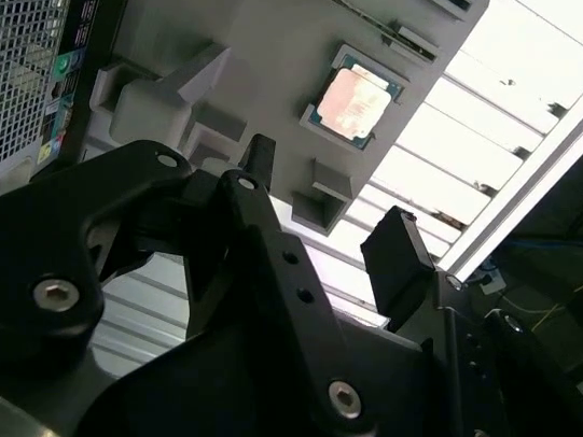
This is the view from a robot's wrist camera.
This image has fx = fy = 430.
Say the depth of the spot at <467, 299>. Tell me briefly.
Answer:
Somewhere near 0.116 metres.
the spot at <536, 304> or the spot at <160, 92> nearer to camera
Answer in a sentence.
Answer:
The spot at <160, 92> is closer.
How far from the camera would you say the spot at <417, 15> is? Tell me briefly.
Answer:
0.282 metres from the camera.
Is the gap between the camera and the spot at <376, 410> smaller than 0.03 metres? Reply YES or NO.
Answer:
NO
